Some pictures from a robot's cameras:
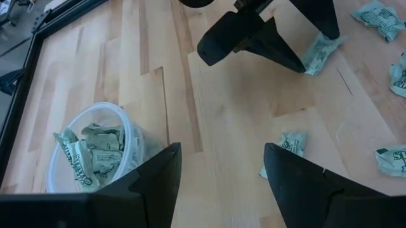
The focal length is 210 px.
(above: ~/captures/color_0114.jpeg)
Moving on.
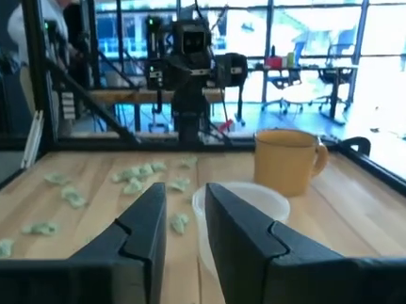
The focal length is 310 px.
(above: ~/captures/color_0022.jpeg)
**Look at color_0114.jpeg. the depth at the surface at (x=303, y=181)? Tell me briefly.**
It's roughly 7.1 centimetres from the lens.

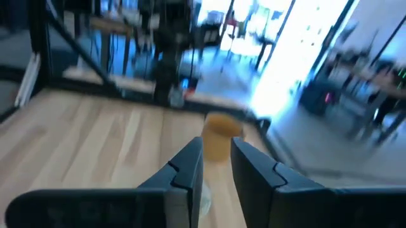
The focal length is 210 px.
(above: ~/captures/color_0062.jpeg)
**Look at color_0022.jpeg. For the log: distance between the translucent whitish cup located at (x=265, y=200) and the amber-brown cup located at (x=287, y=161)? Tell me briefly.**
It comes to 16.8 centimetres.

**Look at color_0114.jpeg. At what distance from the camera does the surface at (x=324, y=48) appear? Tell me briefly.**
It's roughly 22.5 centimetres from the lens.

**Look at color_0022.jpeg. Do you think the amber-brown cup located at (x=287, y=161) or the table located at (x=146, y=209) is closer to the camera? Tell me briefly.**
The table is closer to the camera.

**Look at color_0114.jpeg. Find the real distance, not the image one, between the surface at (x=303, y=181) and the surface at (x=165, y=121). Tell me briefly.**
It's about 22.7 centimetres.

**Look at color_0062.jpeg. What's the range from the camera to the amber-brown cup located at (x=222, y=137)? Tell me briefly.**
51.7 centimetres from the camera.

